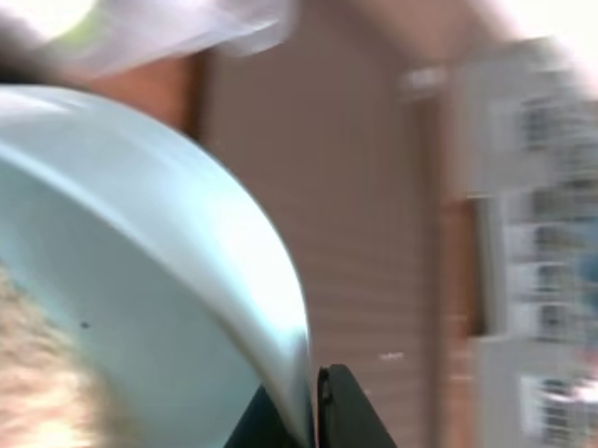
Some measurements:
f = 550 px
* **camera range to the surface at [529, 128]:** 557 mm
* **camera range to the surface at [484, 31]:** 717 mm
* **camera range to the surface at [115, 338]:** 122 mm
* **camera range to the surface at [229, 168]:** 314 mm
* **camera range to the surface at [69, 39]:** 222 mm
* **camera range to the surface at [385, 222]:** 453 mm
